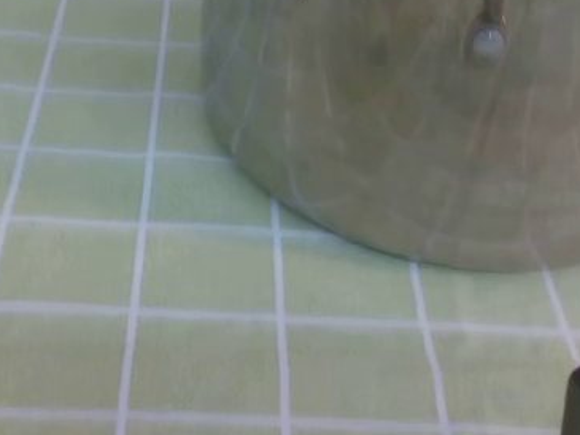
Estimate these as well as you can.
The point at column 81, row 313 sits 13 in from the camera.
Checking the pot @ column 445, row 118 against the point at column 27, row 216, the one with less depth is the pot @ column 445, row 118.
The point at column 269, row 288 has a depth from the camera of 13 in.
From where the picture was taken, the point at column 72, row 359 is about 12 in away.
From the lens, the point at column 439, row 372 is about 12 in away.
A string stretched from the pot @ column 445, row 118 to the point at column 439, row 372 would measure 3 in.
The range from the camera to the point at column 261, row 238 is 14 in.
